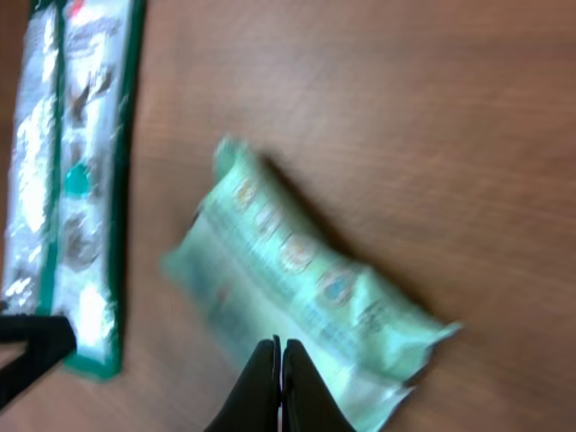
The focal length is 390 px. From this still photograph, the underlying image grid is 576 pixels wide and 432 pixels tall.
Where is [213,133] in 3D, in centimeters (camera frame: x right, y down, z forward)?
(-4.0, -4.4, 20.6)

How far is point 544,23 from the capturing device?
126 millimetres

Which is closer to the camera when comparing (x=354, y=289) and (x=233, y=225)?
(x=354, y=289)

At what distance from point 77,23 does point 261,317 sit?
22.9 centimetres

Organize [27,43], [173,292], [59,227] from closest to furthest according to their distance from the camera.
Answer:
[173,292]
[59,227]
[27,43]

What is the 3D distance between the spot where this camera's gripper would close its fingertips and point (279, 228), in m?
0.07

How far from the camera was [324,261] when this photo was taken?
146 millimetres

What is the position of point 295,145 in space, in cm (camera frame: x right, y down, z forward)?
(0.4, -3.2, 17.8)

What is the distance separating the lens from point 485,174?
13.6 cm

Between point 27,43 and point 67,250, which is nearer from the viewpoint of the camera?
point 67,250

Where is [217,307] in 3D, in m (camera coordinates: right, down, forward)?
(-0.032, 0.042, 0.176)

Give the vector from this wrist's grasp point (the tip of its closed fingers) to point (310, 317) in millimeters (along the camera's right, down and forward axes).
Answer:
(10, 4, 52)

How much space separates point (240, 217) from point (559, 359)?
0.403 ft

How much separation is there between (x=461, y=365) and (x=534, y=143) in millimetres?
81

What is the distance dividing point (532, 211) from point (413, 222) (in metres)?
0.04

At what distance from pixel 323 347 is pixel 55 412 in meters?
0.28

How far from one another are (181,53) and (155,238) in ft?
0.36

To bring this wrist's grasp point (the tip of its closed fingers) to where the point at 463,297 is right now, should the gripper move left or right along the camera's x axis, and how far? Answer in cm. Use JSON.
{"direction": "right", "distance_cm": 6.5}

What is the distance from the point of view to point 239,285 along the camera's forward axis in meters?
0.17

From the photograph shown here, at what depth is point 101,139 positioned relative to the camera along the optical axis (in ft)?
0.79

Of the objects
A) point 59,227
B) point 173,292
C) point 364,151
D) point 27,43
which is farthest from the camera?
point 27,43

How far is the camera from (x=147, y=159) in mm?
236

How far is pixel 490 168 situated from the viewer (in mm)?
135

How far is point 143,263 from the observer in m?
0.24

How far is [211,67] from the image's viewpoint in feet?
0.67

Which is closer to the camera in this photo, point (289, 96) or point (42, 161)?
point (289, 96)

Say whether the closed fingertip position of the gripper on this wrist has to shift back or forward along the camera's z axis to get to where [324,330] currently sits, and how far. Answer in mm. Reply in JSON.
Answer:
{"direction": "forward", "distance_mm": 49}
